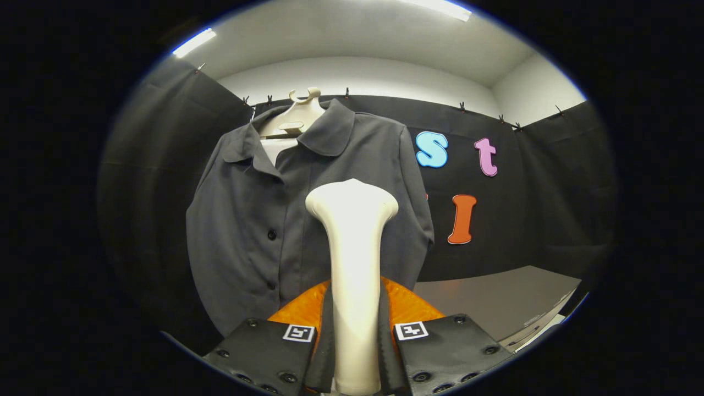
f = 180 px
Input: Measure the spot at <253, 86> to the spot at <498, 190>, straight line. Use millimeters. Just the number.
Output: 2325
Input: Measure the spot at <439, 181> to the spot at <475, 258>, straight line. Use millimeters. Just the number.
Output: 632
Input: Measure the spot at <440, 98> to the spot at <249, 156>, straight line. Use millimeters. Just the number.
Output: 1506
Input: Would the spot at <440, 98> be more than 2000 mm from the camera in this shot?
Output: No
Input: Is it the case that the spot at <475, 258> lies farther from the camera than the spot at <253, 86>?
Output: No
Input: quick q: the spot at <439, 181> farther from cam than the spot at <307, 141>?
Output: Yes
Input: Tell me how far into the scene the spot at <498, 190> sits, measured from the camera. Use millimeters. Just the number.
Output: 941
